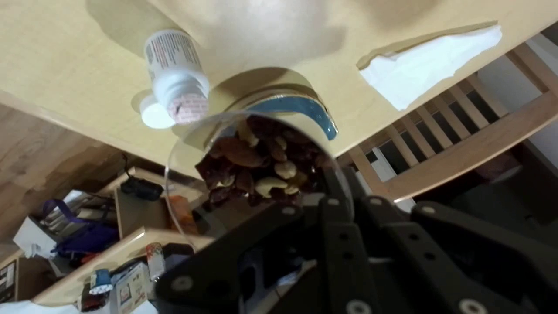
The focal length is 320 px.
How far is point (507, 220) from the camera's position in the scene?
3835 millimetres

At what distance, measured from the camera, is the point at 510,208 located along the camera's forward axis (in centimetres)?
384.6

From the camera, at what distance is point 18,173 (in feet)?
4.62

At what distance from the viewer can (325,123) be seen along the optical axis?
45.6cm

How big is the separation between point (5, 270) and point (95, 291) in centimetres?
45.5

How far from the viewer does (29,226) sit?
1.39 metres

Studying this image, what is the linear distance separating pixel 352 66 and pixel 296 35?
11.8 centimetres

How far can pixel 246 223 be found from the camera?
11.2 centimetres

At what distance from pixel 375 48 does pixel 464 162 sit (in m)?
0.43

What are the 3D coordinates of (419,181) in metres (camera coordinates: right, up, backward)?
(0.317, -0.055, -0.735)

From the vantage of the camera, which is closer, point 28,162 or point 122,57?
point 122,57

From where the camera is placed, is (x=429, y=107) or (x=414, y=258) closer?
(x=414, y=258)

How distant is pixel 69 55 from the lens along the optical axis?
0.29m

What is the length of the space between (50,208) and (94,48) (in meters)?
1.39

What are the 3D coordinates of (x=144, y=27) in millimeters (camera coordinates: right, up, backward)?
(-128, 122, -299)

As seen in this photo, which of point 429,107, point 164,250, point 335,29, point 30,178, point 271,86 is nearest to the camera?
point 335,29

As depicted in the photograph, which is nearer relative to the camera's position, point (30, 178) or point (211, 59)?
point (211, 59)

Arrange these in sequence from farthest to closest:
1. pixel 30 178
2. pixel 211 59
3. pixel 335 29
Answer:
pixel 30 178 → pixel 335 29 → pixel 211 59

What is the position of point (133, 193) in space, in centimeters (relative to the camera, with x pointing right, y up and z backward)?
(-66.6, -16.3, -144.2)

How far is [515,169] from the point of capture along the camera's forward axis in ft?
9.29

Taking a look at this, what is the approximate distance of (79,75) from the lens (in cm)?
31.3

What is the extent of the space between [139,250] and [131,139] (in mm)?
1092

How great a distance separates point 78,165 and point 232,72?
56.69 inches
